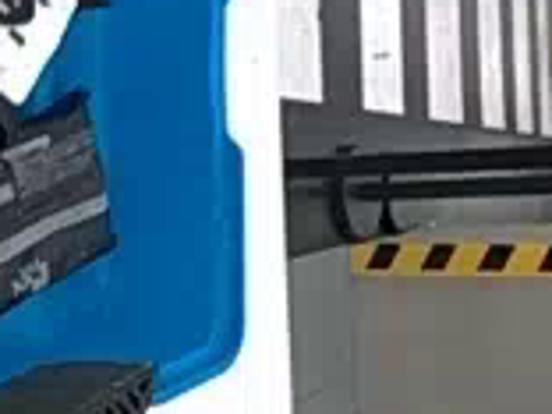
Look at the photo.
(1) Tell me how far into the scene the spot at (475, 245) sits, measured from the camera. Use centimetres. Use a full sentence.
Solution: Along the camera's viewing axis, the spot at (475, 245) is 234.4 centimetres out.
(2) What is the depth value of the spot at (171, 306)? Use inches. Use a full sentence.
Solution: The spot at (171, 306) has a depth from the camera of 16.6 inches.
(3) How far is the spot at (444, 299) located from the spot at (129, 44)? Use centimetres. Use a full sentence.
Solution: The 3D distance between the spot at (444, 299) and the spot at (129, 44) comes to 209.1 centimetres.
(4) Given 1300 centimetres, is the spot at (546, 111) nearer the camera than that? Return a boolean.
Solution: true
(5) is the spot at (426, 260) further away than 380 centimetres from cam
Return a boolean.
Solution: false
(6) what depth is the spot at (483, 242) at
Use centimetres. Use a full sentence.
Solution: The z-distance from the camera to the spot at (483, 242) is 236.4 centimetres.
